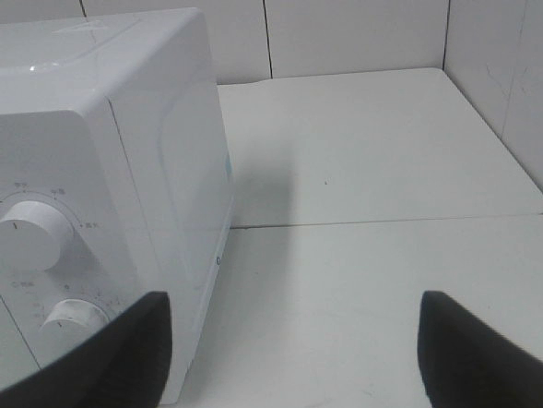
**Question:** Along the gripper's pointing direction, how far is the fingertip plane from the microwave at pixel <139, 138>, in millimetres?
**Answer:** Looks like 187 mm.

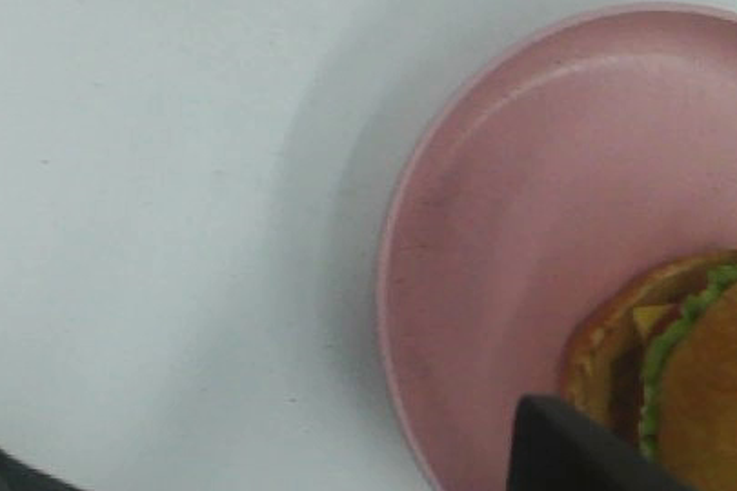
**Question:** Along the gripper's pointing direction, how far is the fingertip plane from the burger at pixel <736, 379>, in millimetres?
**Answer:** Looks like 114 mm.

